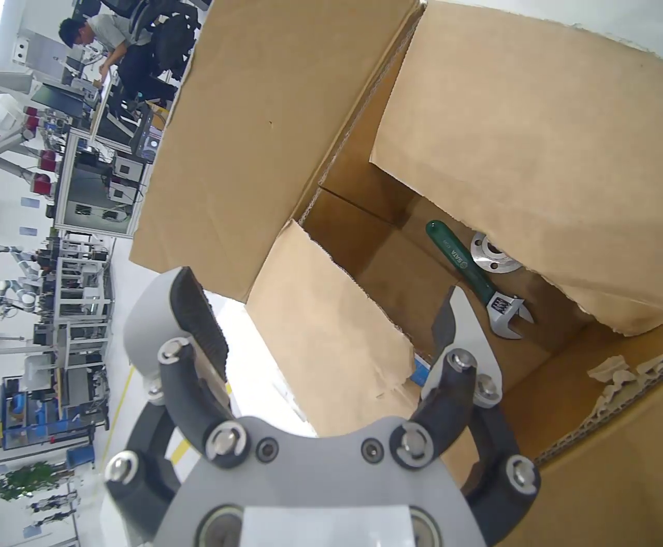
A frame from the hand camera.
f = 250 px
Q1. How much distance lies between pixel (105, 51) and the cardboard box seen at (233, 129), point to point?
A1. 353.9 cm

Q2. How far from the camera would you say the cardboard box seen at (233, 129) is?
A2. 20.2 cm

Q3. Which one is farther, camera-wise: pixel (271, 166) or pixel (128, 383)?
A3. Pixel (128, 383)

Q4. I need the depth offset of pixel (80, 311) relative to pixel (179, 96), please.
A4. 347.7 cm

Q5. Please tell me the depth of pixel (105, 51) as seen from the camera.
A5. 216.3 cm

Q6. Range to pixel (408, 167)?
A6. 20.7 cm

Q7. So how far away from us is pixel (165, 171) in this picture?
A7. 21.2 cm

